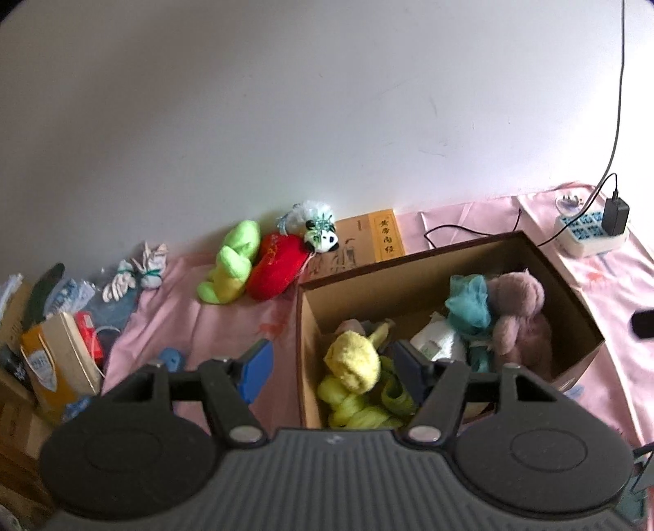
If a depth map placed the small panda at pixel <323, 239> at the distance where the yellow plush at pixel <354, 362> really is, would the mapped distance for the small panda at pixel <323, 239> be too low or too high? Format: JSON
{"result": "too low"}
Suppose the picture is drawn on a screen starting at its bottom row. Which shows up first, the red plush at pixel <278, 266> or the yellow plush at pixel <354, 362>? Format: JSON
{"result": "the yellow plush"}
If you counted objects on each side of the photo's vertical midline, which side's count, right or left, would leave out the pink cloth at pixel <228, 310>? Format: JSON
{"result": "right"}
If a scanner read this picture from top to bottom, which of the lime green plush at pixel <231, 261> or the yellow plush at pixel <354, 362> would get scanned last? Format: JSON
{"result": "the yellow plush"}
